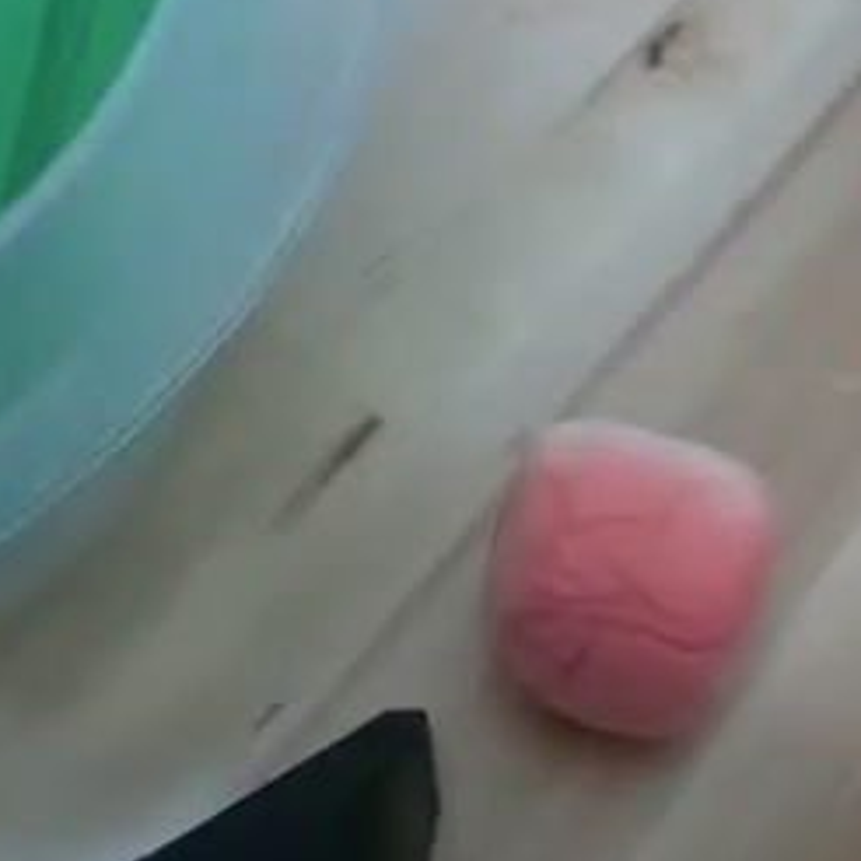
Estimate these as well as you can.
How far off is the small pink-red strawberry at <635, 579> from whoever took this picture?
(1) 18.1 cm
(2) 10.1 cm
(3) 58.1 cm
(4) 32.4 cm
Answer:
2
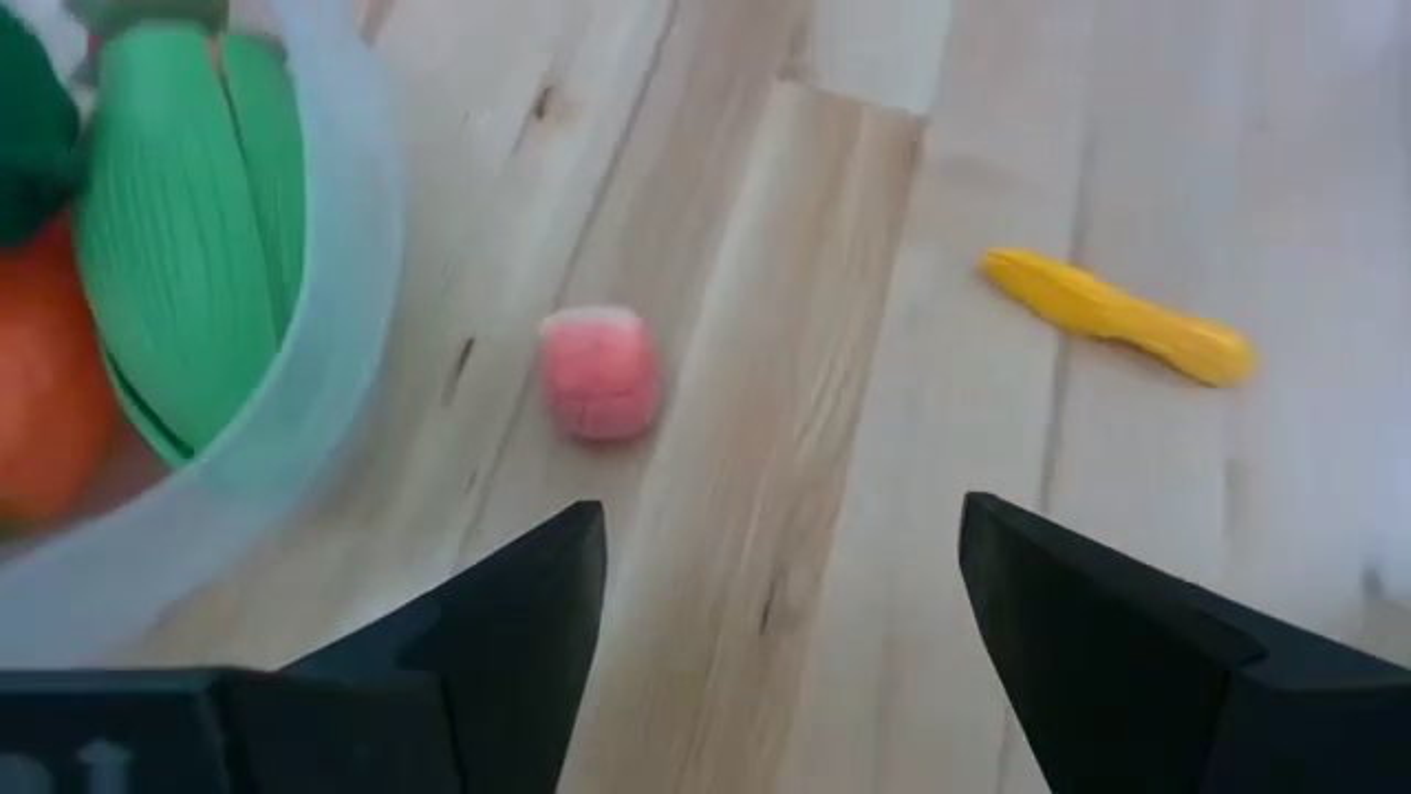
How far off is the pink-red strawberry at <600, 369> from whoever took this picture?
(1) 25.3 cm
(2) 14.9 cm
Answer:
2
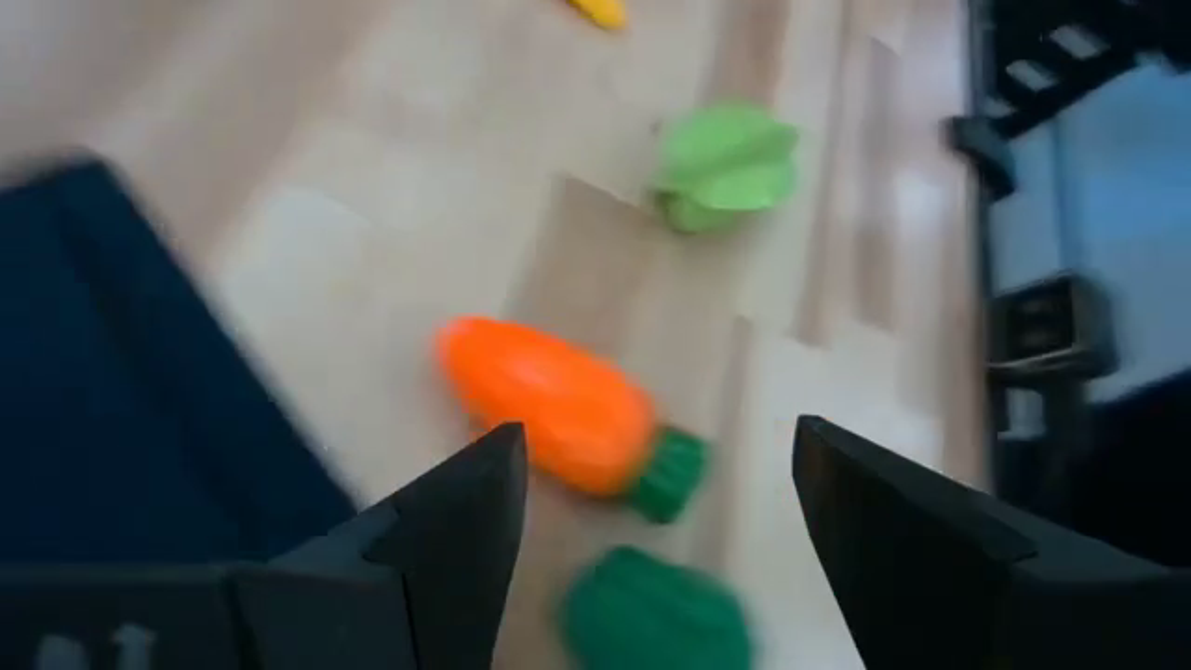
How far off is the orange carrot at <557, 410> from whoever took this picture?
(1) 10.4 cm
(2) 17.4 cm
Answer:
2
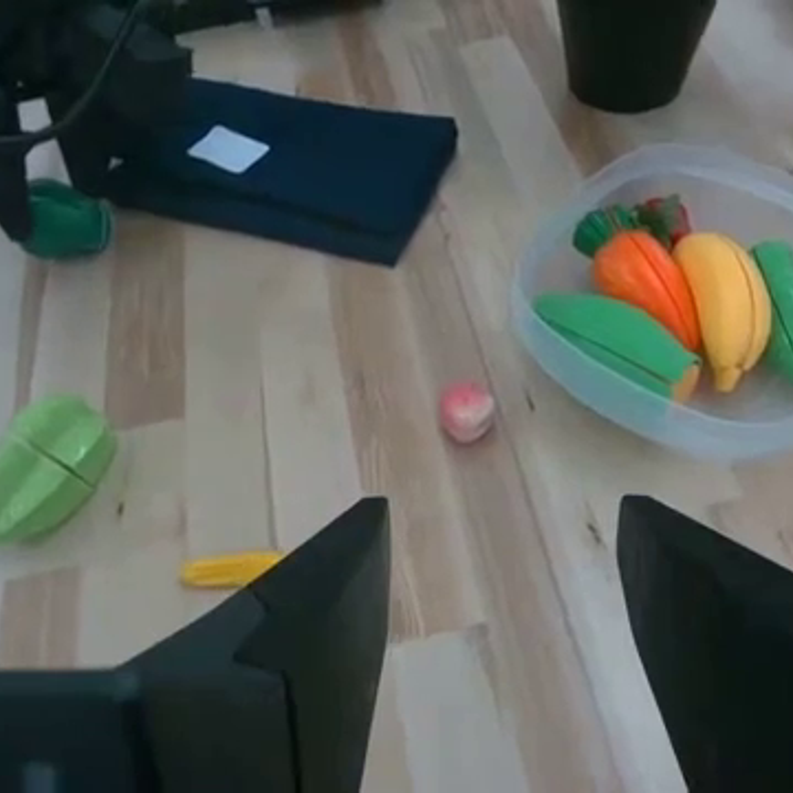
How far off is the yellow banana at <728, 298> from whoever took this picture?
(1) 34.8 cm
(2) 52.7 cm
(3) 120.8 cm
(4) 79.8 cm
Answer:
1
